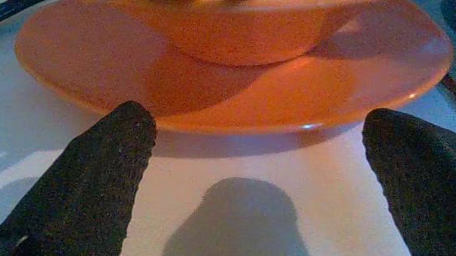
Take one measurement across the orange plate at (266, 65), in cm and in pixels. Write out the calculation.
True span: about 19.3 cm
Edge pixels: (24, 67), (449, 64)
Apparent span = sqrt((449 - 24)^2 + (67 - 64)^2) = 425 px
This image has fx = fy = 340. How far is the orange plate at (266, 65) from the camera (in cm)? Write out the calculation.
Depth = focal length * true span / apparent span = 340 * 19.3 / 425 = 15.4 cm
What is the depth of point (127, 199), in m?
0.083
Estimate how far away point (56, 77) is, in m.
0.157
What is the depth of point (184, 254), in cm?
10.8
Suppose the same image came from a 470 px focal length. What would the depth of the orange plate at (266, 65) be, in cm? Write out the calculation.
Depth = focal length * true span / apparent span = 470 * 19.3 / 425 = 21.3 cm
